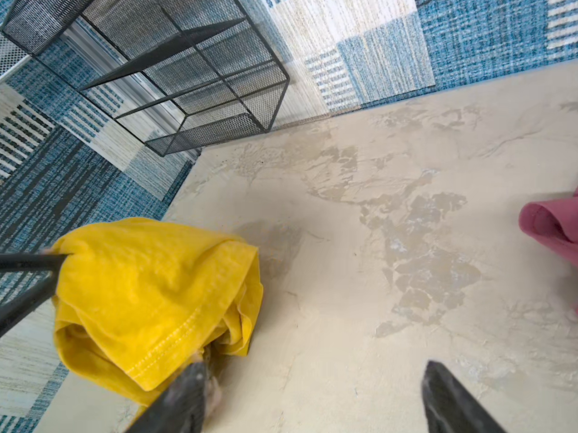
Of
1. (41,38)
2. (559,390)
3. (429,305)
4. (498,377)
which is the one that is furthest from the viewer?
(41,38)

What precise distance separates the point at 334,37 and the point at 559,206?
38.1 centimetres

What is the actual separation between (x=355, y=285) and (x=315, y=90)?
0.365m

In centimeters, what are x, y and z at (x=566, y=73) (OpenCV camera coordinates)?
(32.9, -15.9, 33.1)

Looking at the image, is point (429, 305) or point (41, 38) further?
point (41, 38)

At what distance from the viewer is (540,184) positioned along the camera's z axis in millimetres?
286

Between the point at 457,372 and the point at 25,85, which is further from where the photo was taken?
the point at 25,85

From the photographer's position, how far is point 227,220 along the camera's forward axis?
0.574 metres

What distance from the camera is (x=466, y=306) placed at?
272 millimetres

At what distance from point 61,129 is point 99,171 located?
9.9cm

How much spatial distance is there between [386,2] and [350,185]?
23.8cm

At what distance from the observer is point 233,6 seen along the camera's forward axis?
487mm

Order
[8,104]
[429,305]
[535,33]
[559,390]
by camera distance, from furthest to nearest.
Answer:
[8,104], [535,33], [429,305], [559,390]

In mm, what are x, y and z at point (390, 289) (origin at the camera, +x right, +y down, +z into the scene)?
(110, 73, 323)

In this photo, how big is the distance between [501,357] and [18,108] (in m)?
0.830

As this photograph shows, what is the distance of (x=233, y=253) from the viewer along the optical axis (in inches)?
10.53

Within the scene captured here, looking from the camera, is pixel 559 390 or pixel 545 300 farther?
pixel 545 300

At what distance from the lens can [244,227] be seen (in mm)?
533

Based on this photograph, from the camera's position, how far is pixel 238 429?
34.2 cm

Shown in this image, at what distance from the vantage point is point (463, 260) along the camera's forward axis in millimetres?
293

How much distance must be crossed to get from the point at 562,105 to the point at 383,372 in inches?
13.18

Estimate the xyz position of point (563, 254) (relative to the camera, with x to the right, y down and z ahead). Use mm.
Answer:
(202, 26, 209)

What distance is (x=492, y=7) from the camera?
356 millimetres
